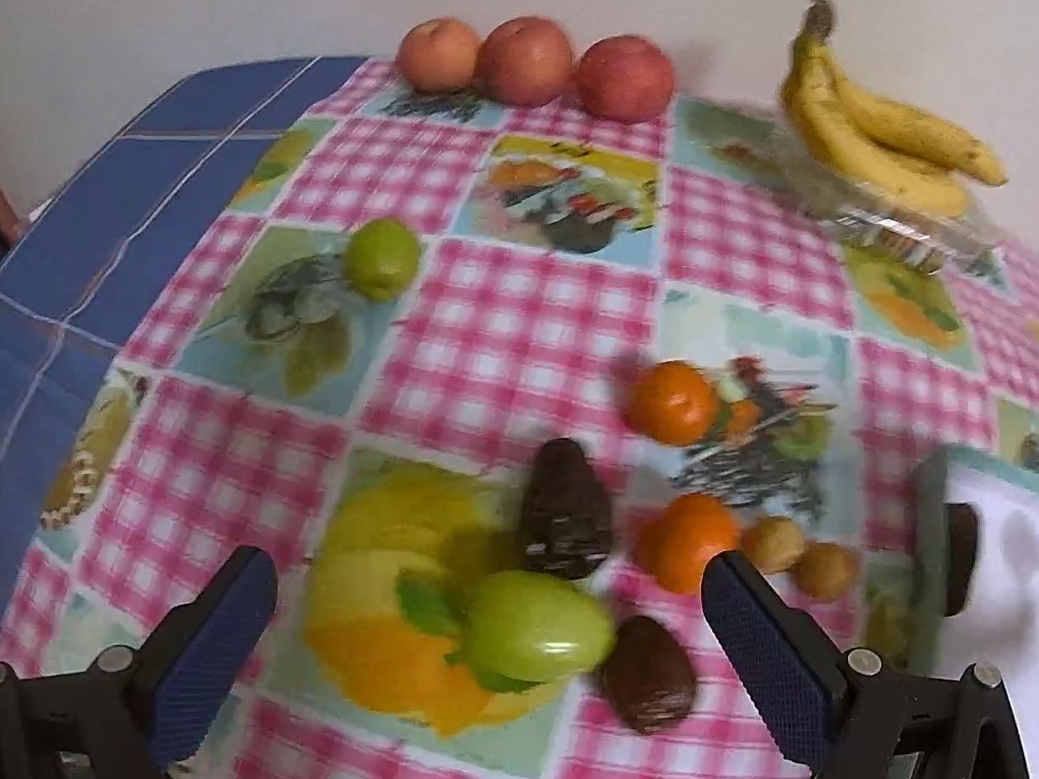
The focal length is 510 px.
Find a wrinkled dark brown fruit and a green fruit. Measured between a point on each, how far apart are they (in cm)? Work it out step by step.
Wrinkled dark brown fruit: pixel (566, 533), depth ≈ 17.5 cm
Green fruit: pixel (534, 627), depth ≈ 15.5 cm
Difference across the image ≈ 3.0 cm
Depth difference = 17.5 - 15.5 = 2.0 cm
Distance = √(difference across the image² + depth difference²) = √(3.0² + 2.0²) = 3.6 cm
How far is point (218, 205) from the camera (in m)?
0.32
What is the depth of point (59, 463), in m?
0.22
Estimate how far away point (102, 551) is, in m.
0.20
